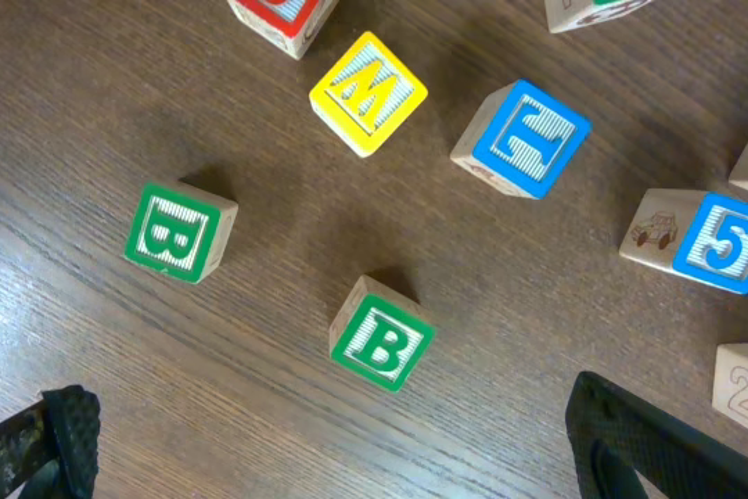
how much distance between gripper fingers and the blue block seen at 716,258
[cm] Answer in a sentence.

The gap from the gripper tips to the blue block seen at 716,258 is around 15.7cm.

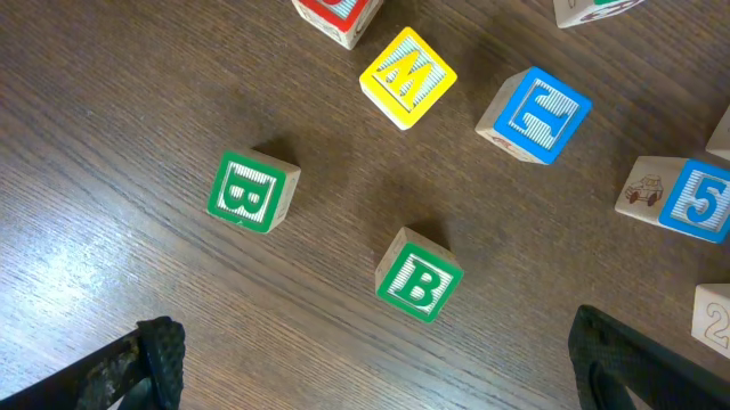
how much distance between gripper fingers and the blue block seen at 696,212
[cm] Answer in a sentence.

The gap from the gripper tips to the blue block seen at 696,212 is around 15.7cm.

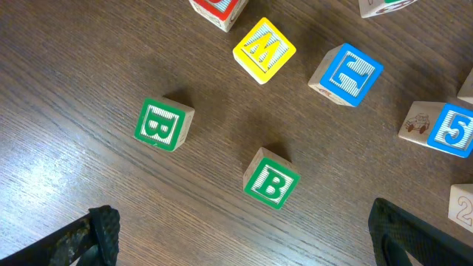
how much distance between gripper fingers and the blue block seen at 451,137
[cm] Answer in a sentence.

The gap from the gripper tips to the blue block seen at 451,137 is around 15.8cm.

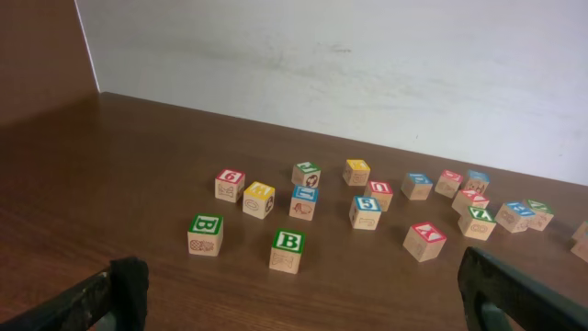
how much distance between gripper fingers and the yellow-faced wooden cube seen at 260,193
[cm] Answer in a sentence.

The gap from the gripper tips to the yellow-faced wooden cube seen at 260,193 is around 27.3cm.

